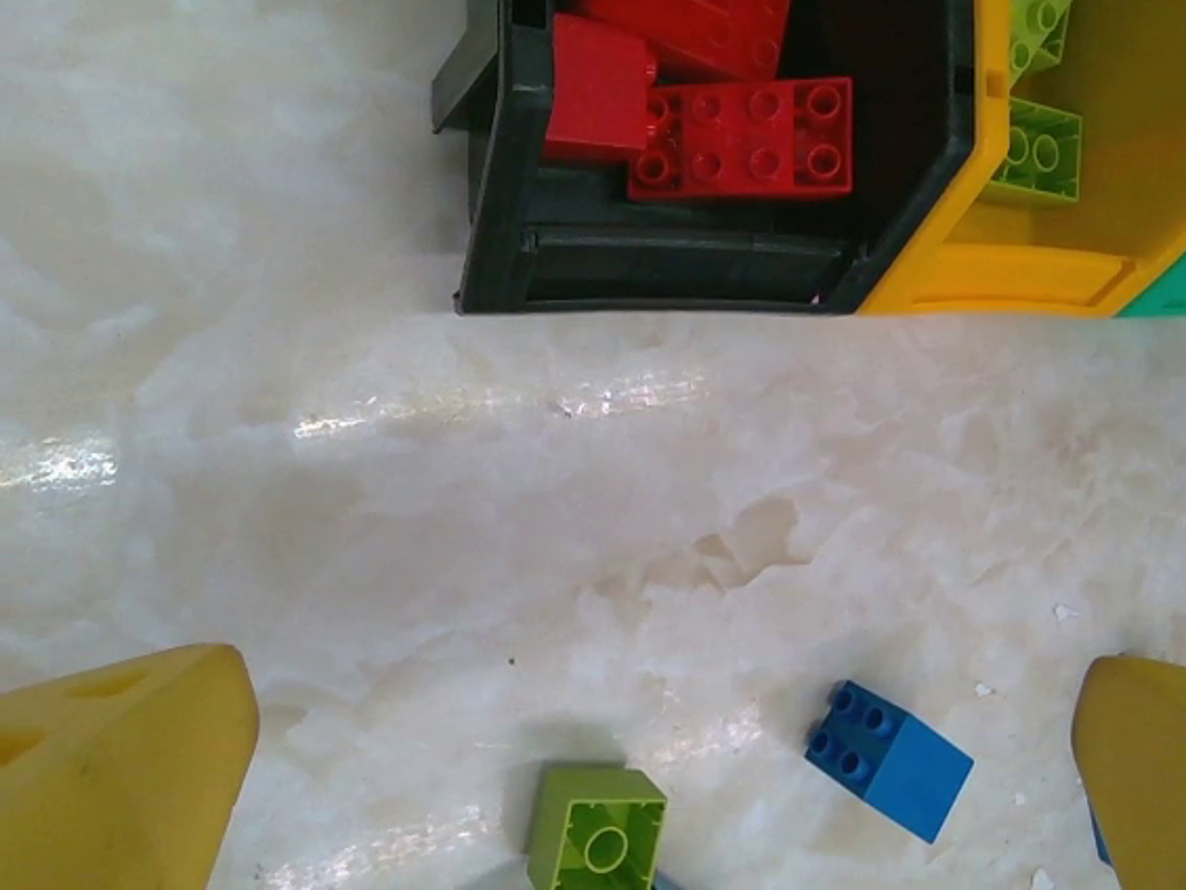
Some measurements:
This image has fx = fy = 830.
The longest side of the blue cube at (870, 744) is approximately 5 cm.
The width of the blue cube at (870, 744) is 3 cm.
The distance from the camera to the blue cube at (870, 744) is 27 cm.
